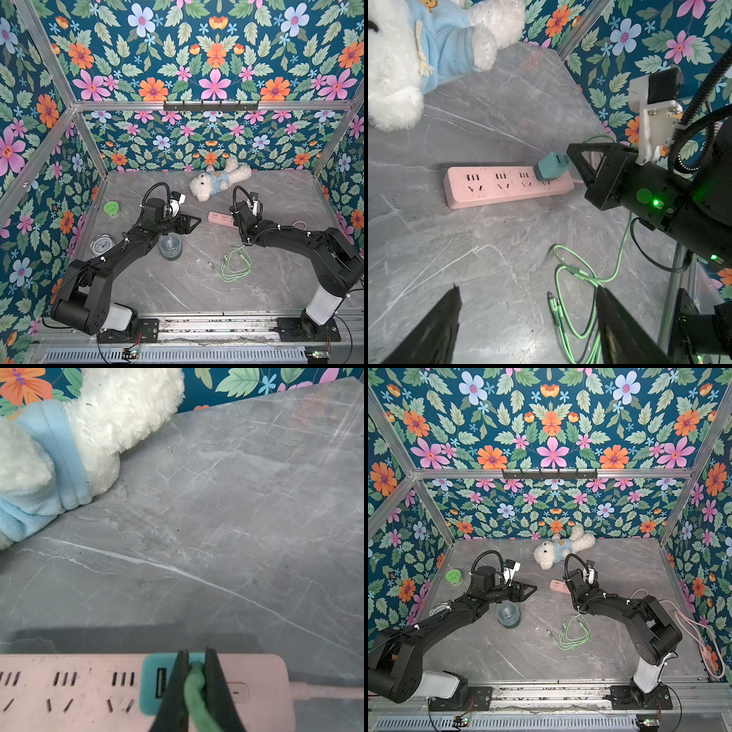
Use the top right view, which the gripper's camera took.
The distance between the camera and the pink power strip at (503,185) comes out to 11.1 inches.
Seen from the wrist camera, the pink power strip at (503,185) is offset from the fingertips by 1.6 inches left.
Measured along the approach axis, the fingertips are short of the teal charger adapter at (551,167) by 8.6 inches.
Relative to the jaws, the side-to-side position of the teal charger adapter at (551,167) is 1.1 inches right.
